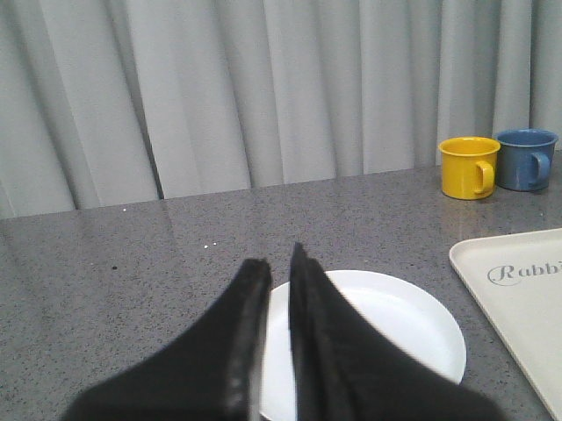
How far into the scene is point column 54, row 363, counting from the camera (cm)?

40.3 cm

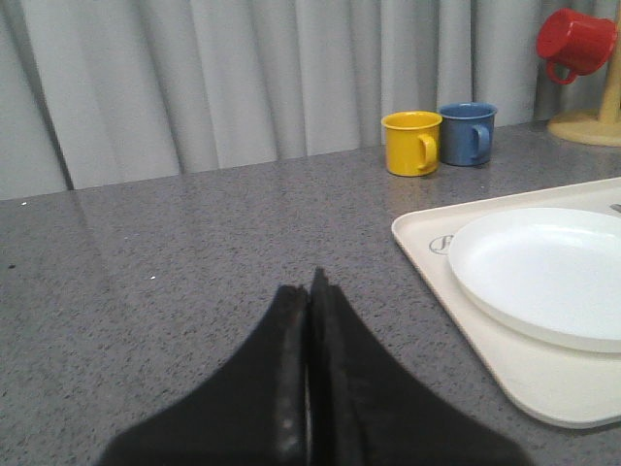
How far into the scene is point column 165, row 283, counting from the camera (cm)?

45.0 cm

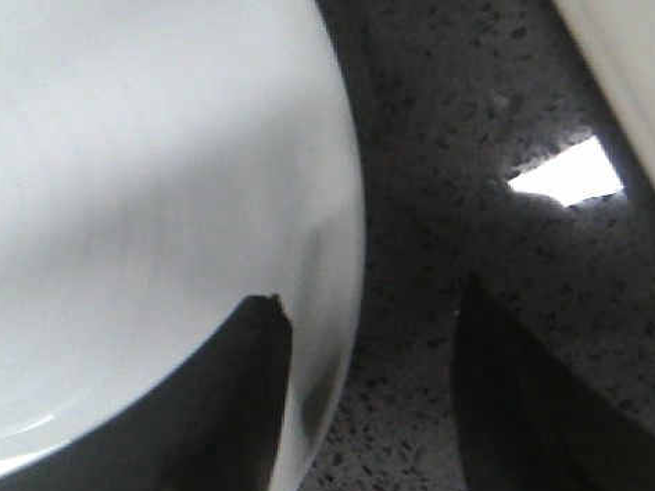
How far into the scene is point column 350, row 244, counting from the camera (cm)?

12.8 cm

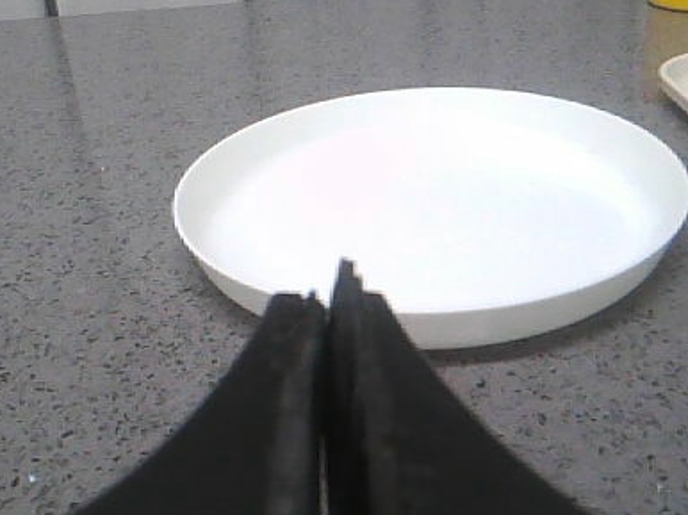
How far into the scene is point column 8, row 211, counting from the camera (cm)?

37.7 cm

